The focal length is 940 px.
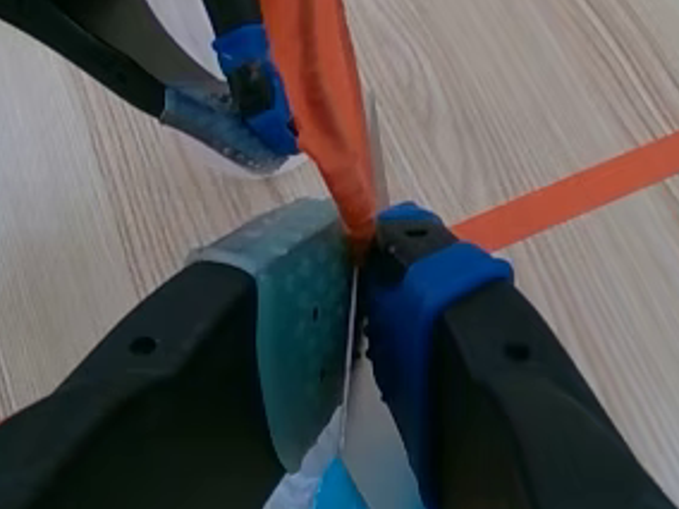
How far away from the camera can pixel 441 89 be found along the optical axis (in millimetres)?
464

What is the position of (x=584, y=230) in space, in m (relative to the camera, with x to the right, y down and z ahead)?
(0.113, -0.011, 0.424)

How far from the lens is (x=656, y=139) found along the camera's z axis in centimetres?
43.4

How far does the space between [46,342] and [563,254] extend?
0.241 m

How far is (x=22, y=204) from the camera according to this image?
480 mm

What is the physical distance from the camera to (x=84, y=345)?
446 millimetres

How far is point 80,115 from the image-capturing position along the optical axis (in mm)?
494

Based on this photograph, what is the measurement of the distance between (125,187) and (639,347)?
25.7 cm

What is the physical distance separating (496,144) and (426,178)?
3.8 cm

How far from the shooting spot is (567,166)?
0.437 m

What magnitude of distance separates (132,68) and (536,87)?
27.6 centimetres

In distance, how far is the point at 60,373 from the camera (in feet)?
1.452

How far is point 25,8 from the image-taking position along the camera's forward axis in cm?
22.4

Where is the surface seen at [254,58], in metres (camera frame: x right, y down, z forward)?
(-0.019, -0.045, 0.214)

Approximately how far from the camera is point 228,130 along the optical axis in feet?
0.736

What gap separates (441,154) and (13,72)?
0.765ft

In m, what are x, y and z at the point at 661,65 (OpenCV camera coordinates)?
(0.160, -0.094, 0.448)

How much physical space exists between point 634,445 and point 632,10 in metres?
0.221
